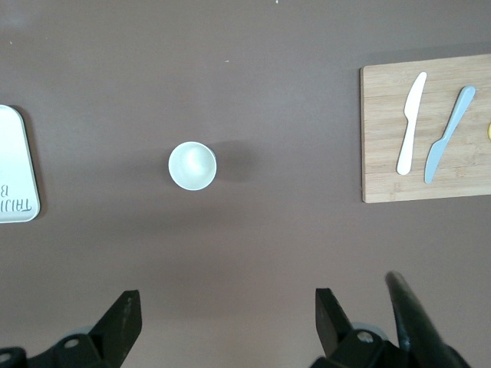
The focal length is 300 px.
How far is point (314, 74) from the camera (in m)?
0.513
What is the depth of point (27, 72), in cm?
52.9
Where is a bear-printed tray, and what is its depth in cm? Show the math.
Pixel: (15, 165)
Endpoints: (20, 115), (20, 222)
Apparent span = 222 − 115 = 107 px
True span ≈ 20.7 cm
Distance = focal length × true span ÷ apparent span = 300 × 20.7 ÷ 107 = 58.0 cm
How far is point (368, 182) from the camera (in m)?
0.534
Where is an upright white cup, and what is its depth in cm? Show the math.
Pixel: (192, 165)
Endpoints: (168, 165), (216, 165)
Apparent span = 216 − 168 = 48 px
True span ≈ 8.2 cm
Distance = focal length × true span ÷ apparent span = 300 × 8.2 ÷ 48 = 51.2 cm
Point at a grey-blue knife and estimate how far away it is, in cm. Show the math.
Pixel: (449, 135)
Endpoints: (424, 177), (470, 86)
Apparent span = √((470 − 424)² + (177 − 86)²) = 102 px
True span ≈ 16.7 cm
Distance = focal length × true span ÷ apparent span = 300 × 16.7 ÷ 102 = 49.1 cm
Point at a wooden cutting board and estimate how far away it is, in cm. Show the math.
Pixel: (426, 130)
Endpoints: (425, 61), (427, 199)
Apparent span = √((427 − 425)² + (199 − 61)²) = 138 px
True span ≈ 23.8 cm
Distance = focal length × true span ÷ apparent span = 300 × 23.8 ÷ 138 = 51.7 cm
